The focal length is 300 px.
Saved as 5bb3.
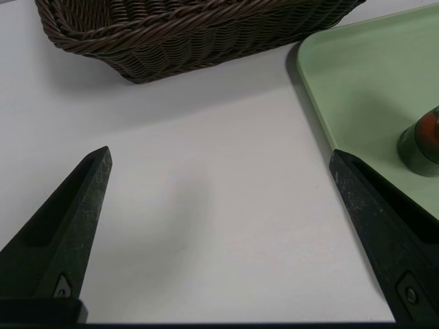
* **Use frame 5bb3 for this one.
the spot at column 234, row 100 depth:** 292 mm
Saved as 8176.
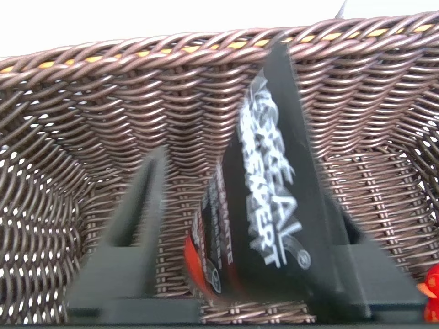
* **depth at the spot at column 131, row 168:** 192 mm
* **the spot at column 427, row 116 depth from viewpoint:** 192 mm
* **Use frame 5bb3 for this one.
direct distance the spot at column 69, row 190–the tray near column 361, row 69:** 299 mm
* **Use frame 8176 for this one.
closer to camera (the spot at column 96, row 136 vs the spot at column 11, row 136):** the spot at column 11, row 136
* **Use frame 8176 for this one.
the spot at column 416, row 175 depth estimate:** 214 mm
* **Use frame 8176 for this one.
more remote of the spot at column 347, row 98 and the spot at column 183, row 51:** the spot at column 347, row 98
